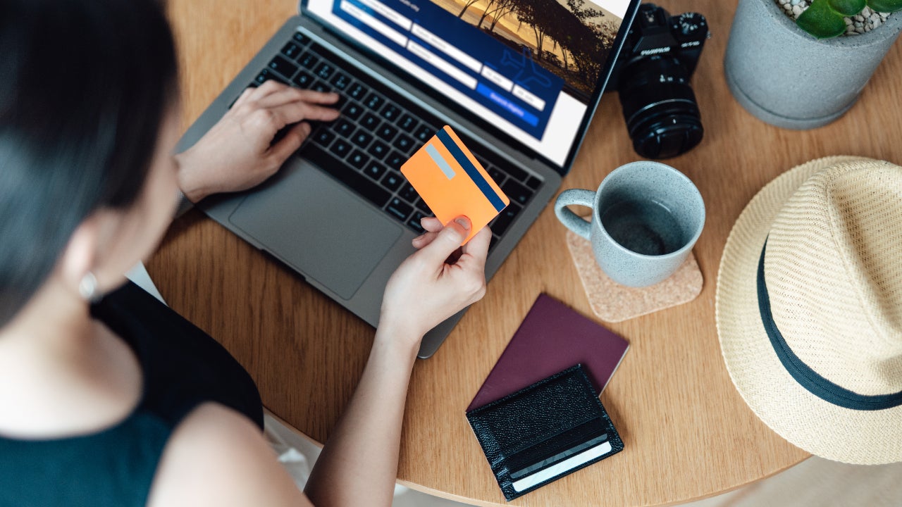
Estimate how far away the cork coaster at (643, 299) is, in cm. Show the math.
Opposite edges: (572, 262), (703, 284)
Physical size ~ 15.0 cm
Size in pixels = sqrt((703 - 572)**2 + (284 - 262)**2) = 133 px
Focal length ~ 650 px
Distance from the camera = focal length * physical size / size in pixels = 650 * 15.0 / 133 = 73.3 cm
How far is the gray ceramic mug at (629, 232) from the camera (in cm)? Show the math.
Opposite edges: (572, 188), (655, 284)
Physical size ~ 13.1 cm
Size in pixels = sqrt((655 - 572)**2 + (284 - 188)**2) = 127 px
Distance from the camera = focal length * physical size / size in pixels = 650 * 13.1 / 127 = 67.0 cm
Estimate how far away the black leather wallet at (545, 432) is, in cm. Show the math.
Opposite edges: (485, 458), (603, 404)
Physical size ~ 13.3 cm
Size in pixels = sqrt((603 - 485)**2 + (458 - 404)**2) = 130 px
Distance from the camera = focal length * physical size / size in pixels = 650 * 13.3 / 130 = 66.5 cm
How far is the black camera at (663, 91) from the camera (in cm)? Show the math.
Opposite edges: (660, 6), (653, 159)
Physical size ~ 17.4 cm
Size in pixels = sqrt((660 - 653)**2 + (159 - 6)**2) = 153 px
Distance from the camera = focal length * physical size / size in pixels = 650 * 17.4 / 153 = 73.9 cm
